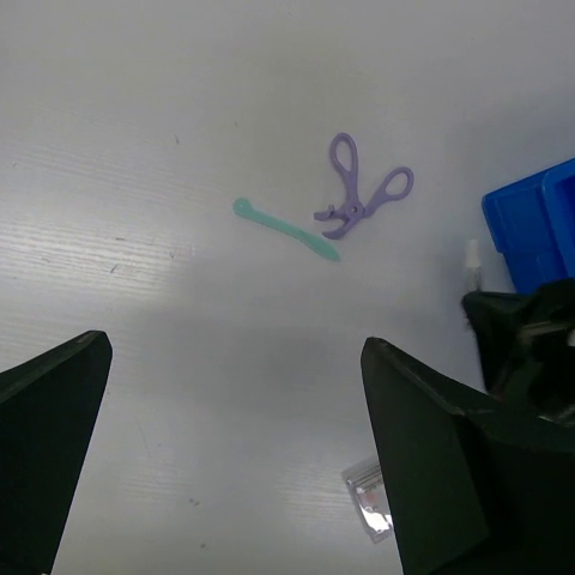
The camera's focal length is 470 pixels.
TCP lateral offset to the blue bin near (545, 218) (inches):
right by 9.3
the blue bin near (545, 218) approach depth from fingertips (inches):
7.8
